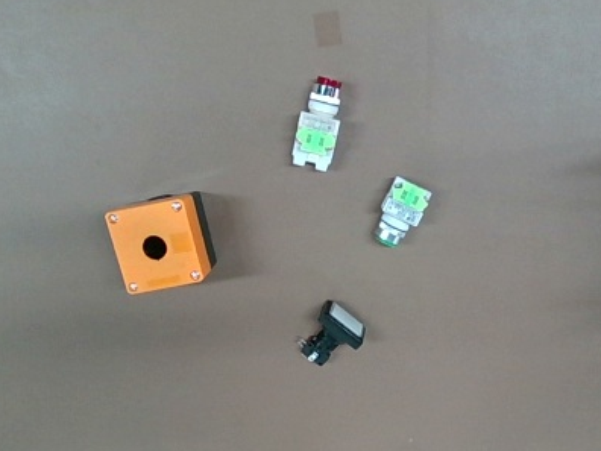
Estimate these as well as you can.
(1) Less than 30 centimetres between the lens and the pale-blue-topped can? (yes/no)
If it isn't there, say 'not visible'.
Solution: not visible
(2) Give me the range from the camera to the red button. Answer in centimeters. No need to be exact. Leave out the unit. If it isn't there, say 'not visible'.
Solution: 55
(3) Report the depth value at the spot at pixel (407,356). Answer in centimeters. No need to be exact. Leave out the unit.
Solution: 61
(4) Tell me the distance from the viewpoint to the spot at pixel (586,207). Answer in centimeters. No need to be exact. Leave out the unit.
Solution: 57
